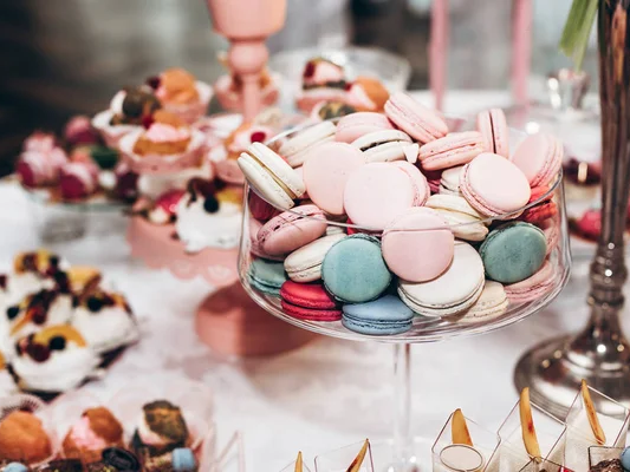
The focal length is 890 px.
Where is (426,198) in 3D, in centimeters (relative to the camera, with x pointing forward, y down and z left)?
(84, -4, -11)

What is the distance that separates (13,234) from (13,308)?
17.4 inches

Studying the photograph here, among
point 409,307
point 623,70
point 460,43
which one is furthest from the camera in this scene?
point 460,43

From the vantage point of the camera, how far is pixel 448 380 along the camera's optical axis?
1207mm

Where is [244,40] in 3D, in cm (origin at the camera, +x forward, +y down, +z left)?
(131, -29, 11)

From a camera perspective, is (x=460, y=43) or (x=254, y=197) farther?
(x=460, y=43)

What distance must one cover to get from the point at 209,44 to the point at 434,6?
313cm

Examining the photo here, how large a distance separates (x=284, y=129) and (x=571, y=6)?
1.37 ft

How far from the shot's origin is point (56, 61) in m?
4.69

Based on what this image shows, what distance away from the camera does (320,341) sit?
1.31m

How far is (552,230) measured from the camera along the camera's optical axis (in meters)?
0.87

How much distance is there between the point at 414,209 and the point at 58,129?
3.42 m

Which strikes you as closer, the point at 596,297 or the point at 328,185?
the point at 328,185

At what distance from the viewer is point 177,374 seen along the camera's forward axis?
1243 millimetres

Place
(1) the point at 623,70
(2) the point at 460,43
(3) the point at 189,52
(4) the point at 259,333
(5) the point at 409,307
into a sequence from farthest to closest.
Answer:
(3) the point at 189,52
(2) the point at 460,43
(4) the point at 259,333
(1) the point at 623,70
(5) the point at 409,307

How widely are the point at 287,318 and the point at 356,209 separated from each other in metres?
0.13

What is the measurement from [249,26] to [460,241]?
0.60 meters

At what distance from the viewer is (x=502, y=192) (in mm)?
816

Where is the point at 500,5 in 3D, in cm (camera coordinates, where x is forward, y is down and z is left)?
(365, -95, -76)

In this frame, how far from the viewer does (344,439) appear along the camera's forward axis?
1.10 metres

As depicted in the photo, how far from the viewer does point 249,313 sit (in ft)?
4.32

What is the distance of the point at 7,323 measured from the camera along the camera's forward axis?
1.24m

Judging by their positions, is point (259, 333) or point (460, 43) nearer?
point (259, 333)
